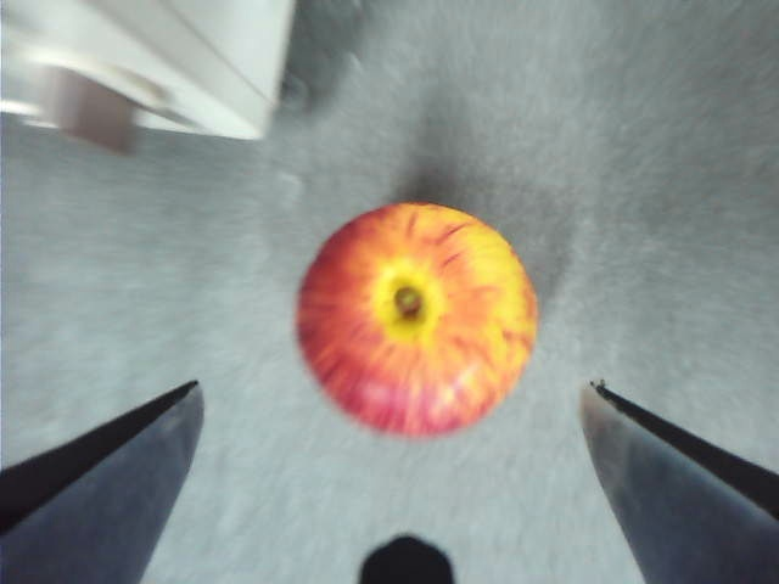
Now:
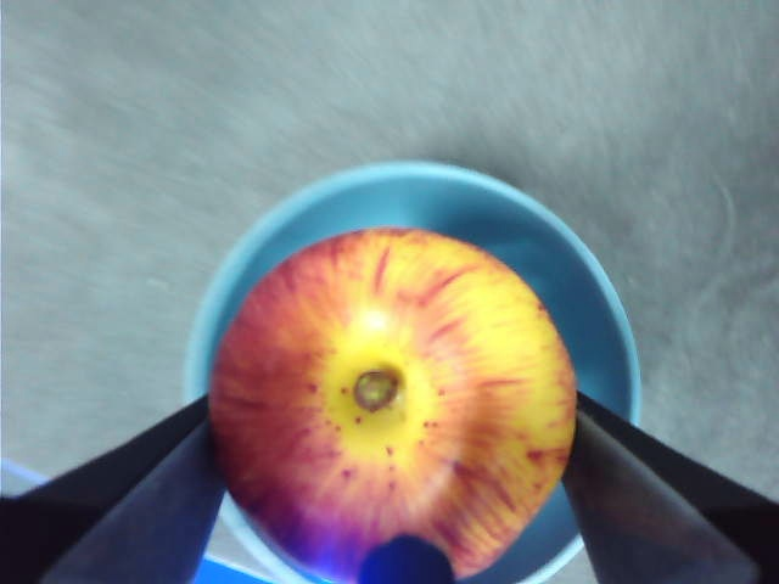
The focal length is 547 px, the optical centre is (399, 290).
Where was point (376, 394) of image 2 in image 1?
moved
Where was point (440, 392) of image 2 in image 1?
moved
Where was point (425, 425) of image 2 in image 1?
moved
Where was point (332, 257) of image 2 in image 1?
moved
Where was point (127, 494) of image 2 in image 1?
on the gripper
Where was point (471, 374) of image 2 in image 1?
moved
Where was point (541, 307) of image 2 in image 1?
moved
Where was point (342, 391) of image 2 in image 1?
moved
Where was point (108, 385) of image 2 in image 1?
out of view
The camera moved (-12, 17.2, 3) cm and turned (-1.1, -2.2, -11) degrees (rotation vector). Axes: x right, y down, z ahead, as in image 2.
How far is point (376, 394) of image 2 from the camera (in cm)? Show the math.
In image 1: it moved, so can't triangulate
Estimated depth ~ 8.9 cm
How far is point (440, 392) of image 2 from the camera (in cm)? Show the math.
In image 1: it moved, so can't triangulate
Estimated depth ~ 9.0 cm
